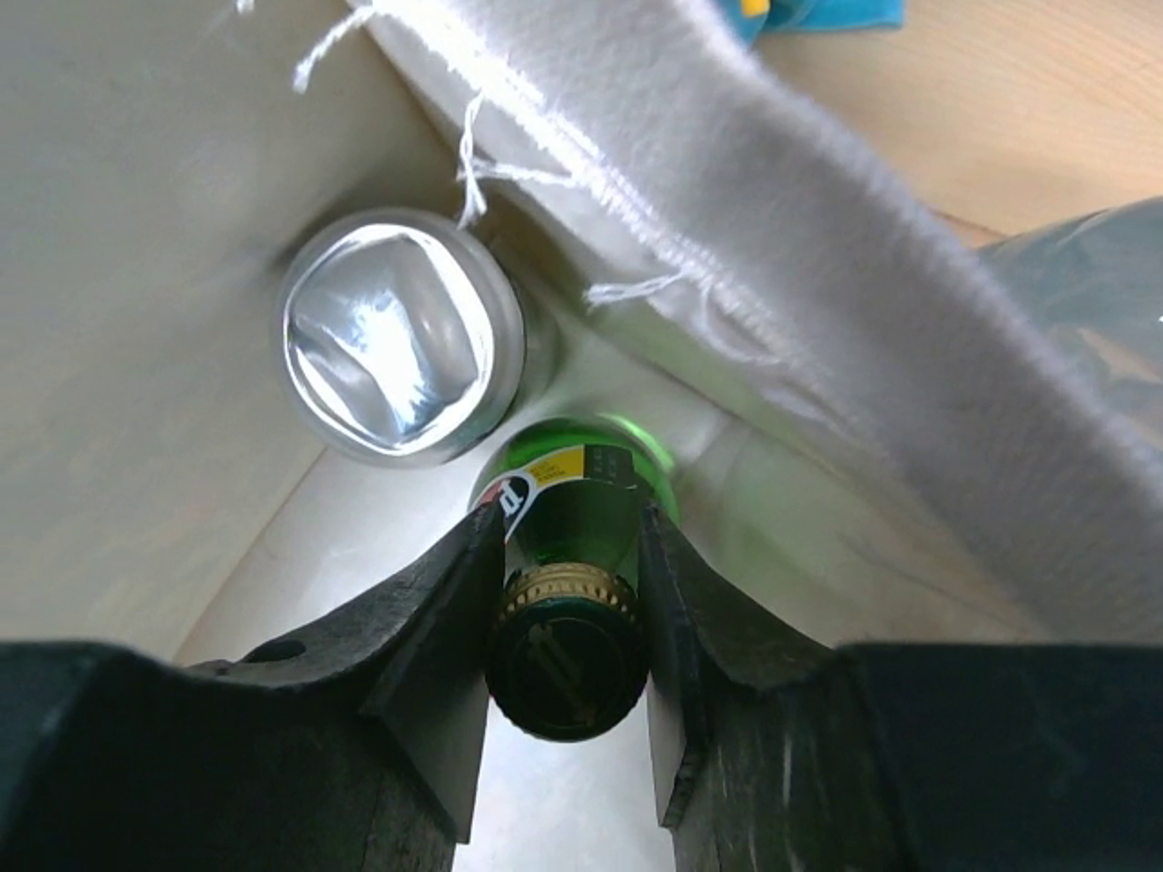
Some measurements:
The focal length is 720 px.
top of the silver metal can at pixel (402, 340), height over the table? 14.7 centimeters.
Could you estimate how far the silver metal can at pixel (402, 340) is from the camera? 14.9 centimeters.
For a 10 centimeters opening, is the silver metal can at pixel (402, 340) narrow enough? Yep.
